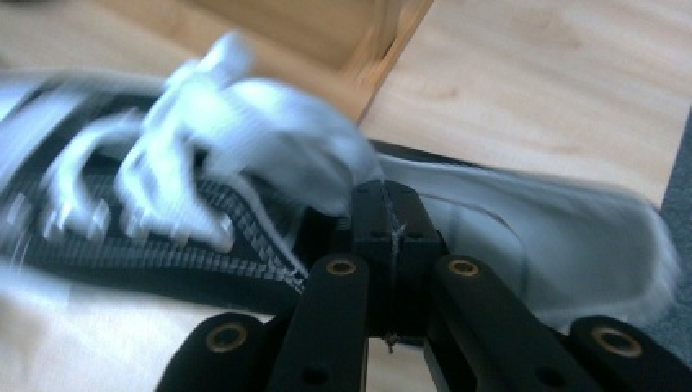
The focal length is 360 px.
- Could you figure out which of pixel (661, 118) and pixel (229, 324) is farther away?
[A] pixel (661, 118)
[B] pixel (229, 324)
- [A]
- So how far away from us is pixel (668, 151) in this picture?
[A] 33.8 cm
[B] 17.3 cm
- [B]
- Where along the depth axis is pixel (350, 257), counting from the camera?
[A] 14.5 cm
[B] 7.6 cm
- [B]
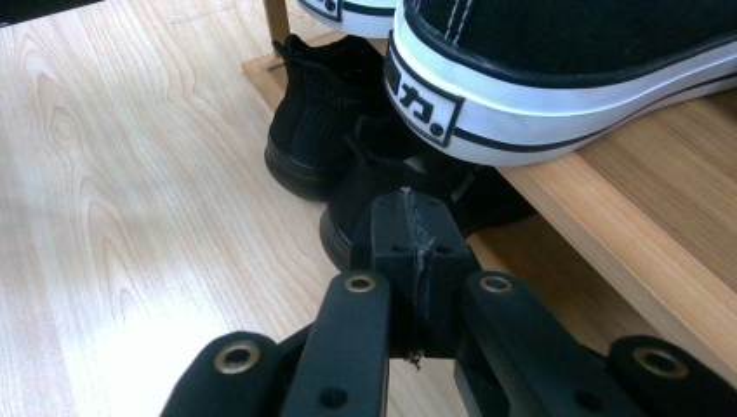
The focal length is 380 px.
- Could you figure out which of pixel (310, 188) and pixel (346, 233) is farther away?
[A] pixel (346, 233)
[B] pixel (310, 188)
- [B]
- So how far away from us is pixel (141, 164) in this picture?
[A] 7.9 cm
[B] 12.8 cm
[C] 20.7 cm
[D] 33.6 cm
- [D]
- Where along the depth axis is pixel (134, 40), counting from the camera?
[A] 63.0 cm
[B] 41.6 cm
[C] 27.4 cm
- [B]
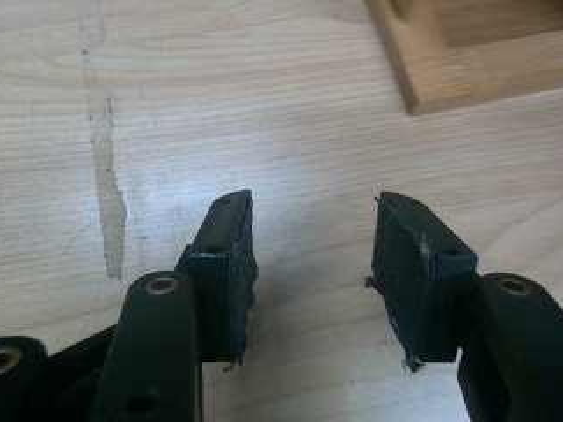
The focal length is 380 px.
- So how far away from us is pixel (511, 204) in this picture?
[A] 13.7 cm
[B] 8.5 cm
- [A]
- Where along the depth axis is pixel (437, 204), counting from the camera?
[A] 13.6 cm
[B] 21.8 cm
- [A]
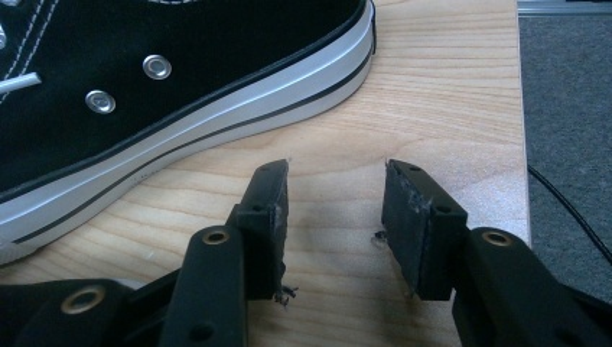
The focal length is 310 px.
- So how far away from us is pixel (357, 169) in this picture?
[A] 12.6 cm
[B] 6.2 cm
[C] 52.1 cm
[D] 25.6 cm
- [A]
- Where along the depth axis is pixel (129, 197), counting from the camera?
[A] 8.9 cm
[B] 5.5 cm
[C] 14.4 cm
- [C]
